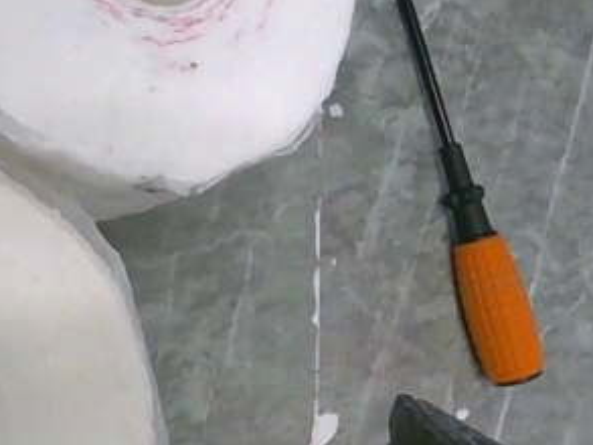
Q1. Am I right that the spot at pixel (466, 23) is closer to the camera than the spot at pixel (231, 203), or not?
A1. No.

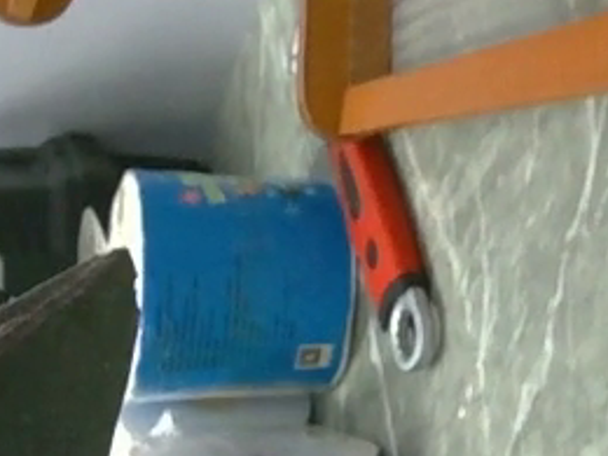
Q2. Am I right that the spot at pixel (204, 316) is closer to the camera than the spot at pixel (155, 153), or not?
A2. Yes.

